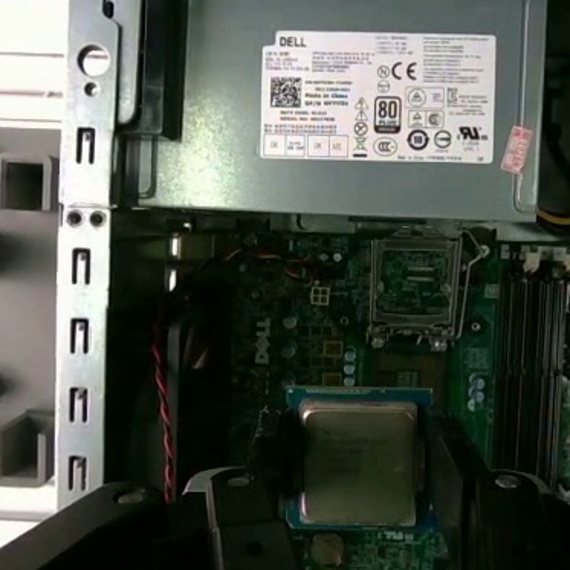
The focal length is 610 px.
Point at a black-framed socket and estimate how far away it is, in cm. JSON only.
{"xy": [417, 286], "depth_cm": 34.4}
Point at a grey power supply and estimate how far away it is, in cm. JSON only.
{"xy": [355, 89], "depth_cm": 20.2}
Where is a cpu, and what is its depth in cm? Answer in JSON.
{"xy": [355, 462], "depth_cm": 15.8}
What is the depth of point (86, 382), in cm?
19.1
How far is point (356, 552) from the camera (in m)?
0.350
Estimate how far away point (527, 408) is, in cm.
34.2
